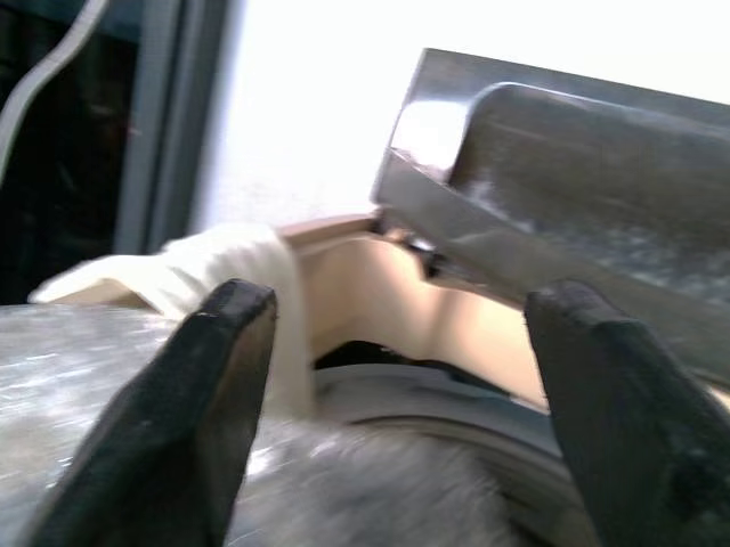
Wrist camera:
Looking at this photo, what's the depth of the spot at pixel (145,150)?

612 millimeters

Does the camera see the spot at pixel (154,54) at a greater distance than the spot at pixel (282,253)? True or false?

True

What distance separates the spot at pixel (471,146) from the camera?

355 millimeters

Answer this for the image: the spot at pixel (264,124) closer to the camera than the spot at pixel (400,136)? True or false?

False

Quick one: depth of the spot at pixel (481,174)?

352 millimeters

Measure how far the spot at pixel (264,124) and the spot at pixel (154,54) are from each other.

168 millimeters

